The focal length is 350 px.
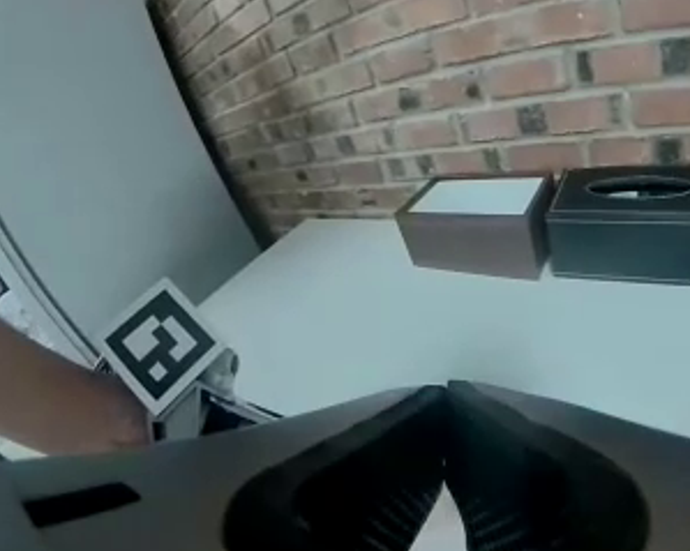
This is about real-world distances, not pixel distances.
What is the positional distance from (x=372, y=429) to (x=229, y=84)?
0.88 metres

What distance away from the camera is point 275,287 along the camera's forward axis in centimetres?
68.1

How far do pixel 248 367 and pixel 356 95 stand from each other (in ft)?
1.53

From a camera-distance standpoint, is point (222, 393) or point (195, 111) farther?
point (195, 111)

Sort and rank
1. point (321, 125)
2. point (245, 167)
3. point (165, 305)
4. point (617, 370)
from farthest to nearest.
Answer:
1. point (245, 167)
2. point (321, 125)
3. point (617, 370)
4. point (165, 305)

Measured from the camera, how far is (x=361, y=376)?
1.392 ft

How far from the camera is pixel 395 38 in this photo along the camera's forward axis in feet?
1.42

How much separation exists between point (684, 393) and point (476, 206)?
1.025 ft

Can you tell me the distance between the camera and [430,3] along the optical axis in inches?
14.35

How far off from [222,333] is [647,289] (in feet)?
2.11

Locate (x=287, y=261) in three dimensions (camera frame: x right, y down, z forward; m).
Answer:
(-0.119, -0.027, 0.742)

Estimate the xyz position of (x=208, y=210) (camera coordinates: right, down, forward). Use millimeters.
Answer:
(-360, -158, 924)

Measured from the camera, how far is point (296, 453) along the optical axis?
0.08m

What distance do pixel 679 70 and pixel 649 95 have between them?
0.153ft

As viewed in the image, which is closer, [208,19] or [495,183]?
[495,183]

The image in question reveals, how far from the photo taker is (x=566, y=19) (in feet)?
0.89

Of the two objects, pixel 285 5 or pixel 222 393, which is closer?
pixel 222 393

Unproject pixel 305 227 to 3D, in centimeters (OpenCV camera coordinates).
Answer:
(-9.5, -11.2, 84.3)

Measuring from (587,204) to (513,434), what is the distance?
34.1 centimetres

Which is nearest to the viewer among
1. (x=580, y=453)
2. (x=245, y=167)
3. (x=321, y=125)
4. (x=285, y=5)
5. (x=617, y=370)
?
(x=580, y=453)

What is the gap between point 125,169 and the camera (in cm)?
76.8

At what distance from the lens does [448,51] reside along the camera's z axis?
0.40m

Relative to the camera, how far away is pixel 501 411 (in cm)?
8.8
